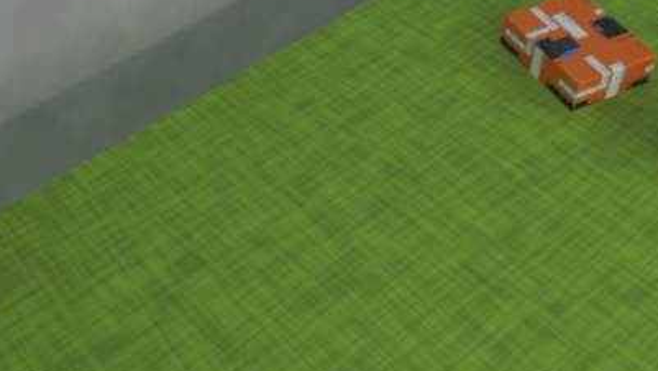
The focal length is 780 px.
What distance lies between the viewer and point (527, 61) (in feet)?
1.94

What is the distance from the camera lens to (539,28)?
585 mm

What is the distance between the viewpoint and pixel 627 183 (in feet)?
1.69

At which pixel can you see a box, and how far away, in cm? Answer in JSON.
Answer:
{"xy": [576, 50], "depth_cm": 56.7}

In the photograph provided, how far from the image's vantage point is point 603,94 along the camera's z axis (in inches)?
22.19
